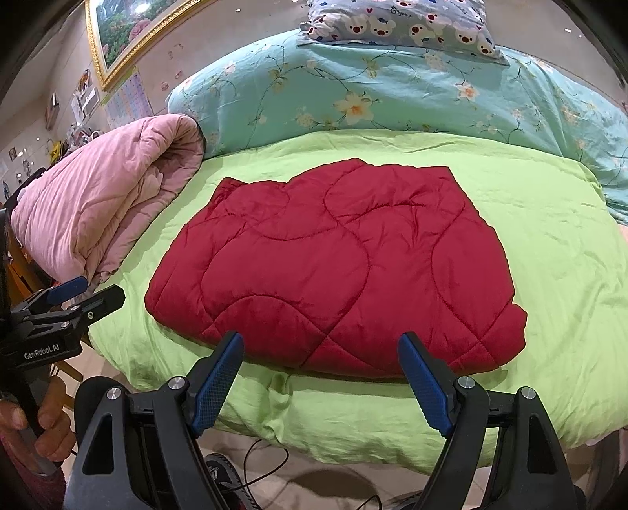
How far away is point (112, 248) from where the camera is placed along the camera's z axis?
0.521 m

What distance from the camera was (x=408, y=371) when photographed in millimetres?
103

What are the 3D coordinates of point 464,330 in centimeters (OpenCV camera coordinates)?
(12.5, 5.5, 17.3)

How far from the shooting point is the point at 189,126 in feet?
2.088

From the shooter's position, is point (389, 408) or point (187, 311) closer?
point (389, 408)

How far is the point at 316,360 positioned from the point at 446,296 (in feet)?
0.446

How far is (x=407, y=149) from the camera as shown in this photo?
579mm

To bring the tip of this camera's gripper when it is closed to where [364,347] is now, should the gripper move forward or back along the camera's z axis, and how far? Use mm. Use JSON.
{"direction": "forward", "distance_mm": 72}

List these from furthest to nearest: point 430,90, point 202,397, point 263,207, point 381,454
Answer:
point 430,90, point 263,207, point 381,454, point 202,397

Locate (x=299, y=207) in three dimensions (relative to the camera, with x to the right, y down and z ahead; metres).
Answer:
(-0.024, -0.079, 0.323)

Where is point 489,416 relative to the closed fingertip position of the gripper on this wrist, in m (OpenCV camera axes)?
(0.059, 0.016, -0.073)

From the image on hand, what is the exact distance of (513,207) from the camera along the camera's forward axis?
36.1 centimetres

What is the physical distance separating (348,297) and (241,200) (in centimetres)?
22.4

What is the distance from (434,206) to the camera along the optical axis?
27.6 cm

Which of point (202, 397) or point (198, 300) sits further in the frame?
point (198, 300)

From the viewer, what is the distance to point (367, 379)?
0.777 ft

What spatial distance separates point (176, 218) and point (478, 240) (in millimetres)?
717

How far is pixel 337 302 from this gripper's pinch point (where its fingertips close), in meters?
0.091

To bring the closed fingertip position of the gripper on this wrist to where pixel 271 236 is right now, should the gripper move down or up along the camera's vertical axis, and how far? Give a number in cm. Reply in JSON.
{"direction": "up", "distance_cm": 7.3}

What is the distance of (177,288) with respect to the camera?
0.893ft

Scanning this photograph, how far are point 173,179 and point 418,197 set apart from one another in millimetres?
779

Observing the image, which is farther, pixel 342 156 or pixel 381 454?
pixel 342 156

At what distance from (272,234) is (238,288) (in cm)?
8.1

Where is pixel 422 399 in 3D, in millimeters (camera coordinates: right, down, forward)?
(45, 57, 84)

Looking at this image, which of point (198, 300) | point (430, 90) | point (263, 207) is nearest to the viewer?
point (198, 300)

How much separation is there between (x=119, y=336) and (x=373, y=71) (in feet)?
2.818

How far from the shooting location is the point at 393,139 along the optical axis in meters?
0.597
